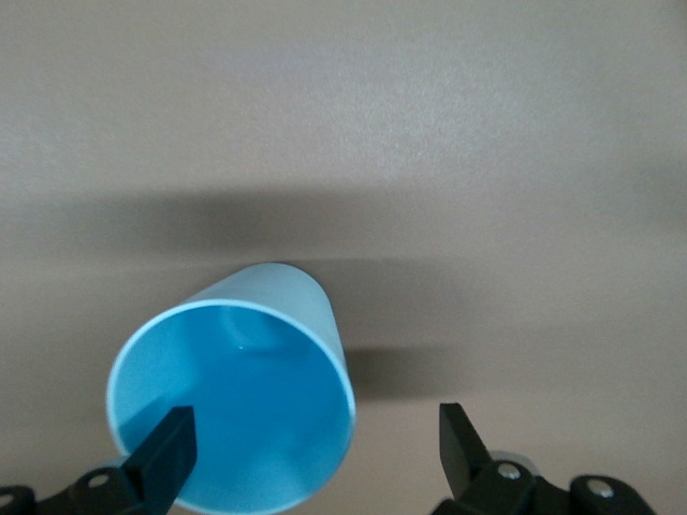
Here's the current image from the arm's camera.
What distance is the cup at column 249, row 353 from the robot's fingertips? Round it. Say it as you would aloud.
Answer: two inches
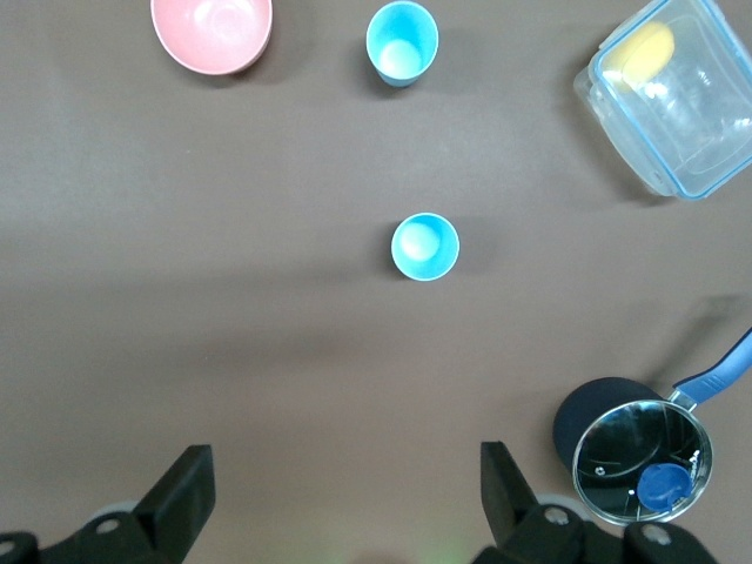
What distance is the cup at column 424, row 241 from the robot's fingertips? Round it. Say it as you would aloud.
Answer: seventeen inches
